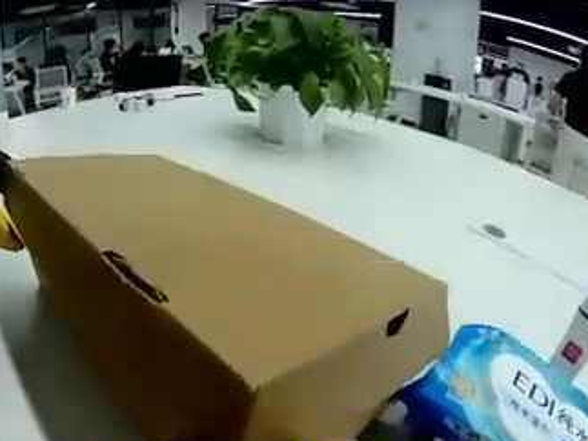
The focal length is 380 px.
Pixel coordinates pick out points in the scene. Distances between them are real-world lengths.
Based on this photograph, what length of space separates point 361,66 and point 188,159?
14.28 inches

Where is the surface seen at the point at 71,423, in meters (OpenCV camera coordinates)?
(-0.134, 0.122, 0.181)

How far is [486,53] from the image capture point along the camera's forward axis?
5321 mm

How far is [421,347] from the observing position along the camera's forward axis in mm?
172

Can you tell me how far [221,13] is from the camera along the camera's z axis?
6.028m

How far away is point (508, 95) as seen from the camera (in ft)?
14.781

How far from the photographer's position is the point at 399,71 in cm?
528.8

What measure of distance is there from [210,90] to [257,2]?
5.447 metres

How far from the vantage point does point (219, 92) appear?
5.020 feet

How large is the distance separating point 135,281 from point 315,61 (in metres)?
0.635

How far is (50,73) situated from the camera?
159.11 inches

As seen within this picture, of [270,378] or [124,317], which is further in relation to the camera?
[124,317]

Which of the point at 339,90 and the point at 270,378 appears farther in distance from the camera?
the point at 339,90

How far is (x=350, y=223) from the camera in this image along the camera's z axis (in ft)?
1.554

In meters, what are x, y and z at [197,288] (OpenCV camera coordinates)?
(-0.034, 0.024, 0.131)

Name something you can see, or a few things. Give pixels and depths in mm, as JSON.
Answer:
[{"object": "potted plant", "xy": [301, 62], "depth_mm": 664}]

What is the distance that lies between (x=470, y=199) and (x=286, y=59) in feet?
1.313

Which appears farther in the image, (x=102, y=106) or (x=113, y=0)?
(x=113, y=0)
